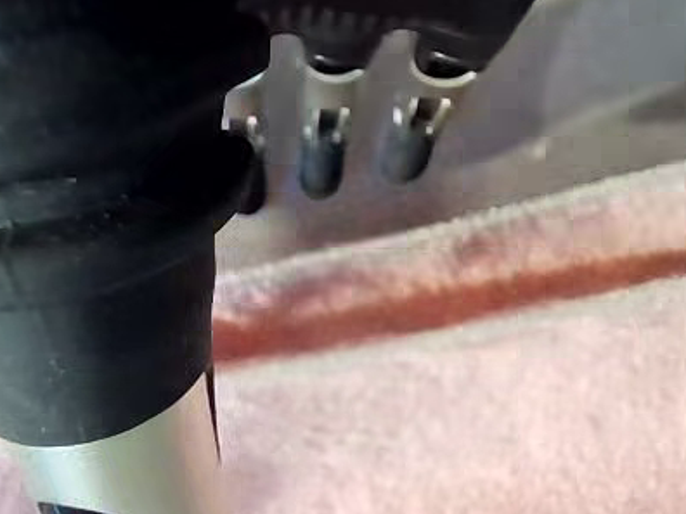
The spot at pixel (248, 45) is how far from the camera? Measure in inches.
2.7 inches.

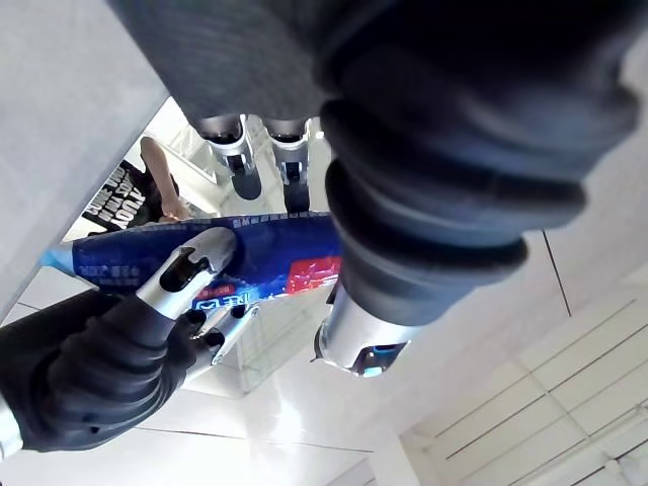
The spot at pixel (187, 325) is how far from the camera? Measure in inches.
9.5 inches.

